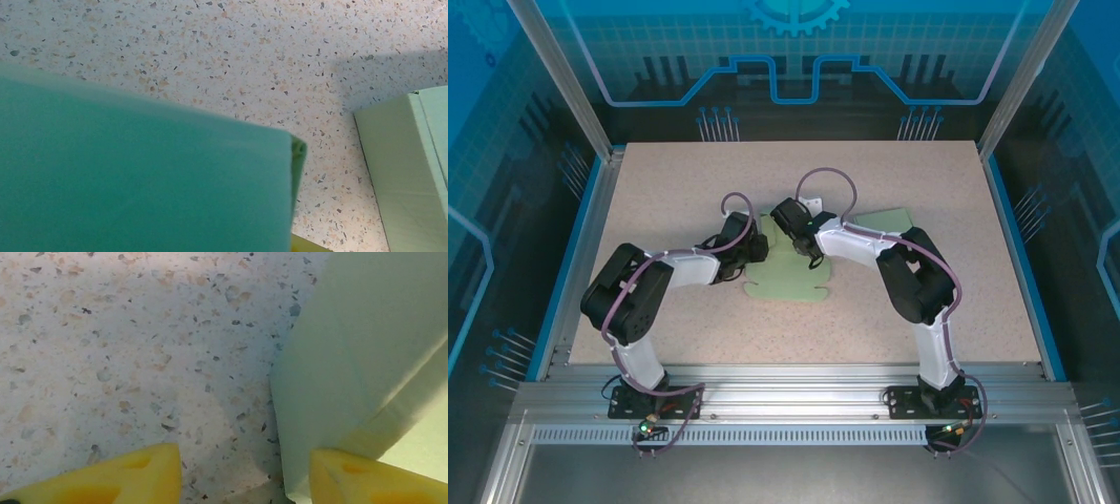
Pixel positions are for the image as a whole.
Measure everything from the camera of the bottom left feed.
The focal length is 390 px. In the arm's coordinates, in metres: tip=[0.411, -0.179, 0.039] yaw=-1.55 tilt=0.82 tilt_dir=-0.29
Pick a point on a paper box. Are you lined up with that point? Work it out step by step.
Paper box: pixel (440, 265)
Spot straight below the gripper: (221, 459)
Error right in the picture ≈ 0.016 m
Error up in the picture ≈ 0.032 m
Picture right, in the arm's axes = (cos(yaw), sin(yaw)) = (cos(-1.55), sin(-1.55)) = (0.021, -1.000)
Picture up, in the arm's axes = (-sin(yaw), cos(yaw)) = (1.000, 0.021)
Move = error right · picture right + error up · picture up = 0.016 · (0.021, -1.000) + 0.032 · (1.000, 0.021) = (0.032, -0.015) m
Goal = tip + move = (0.411, -0.179) + (0.032, -0.015) = (0.443, -0.194) m
Length of the move = √(0.032² + (-0.015)²) = 0.035 m
Lined up (within 0.02 m)? 0.035 ≥ 0.02, so no
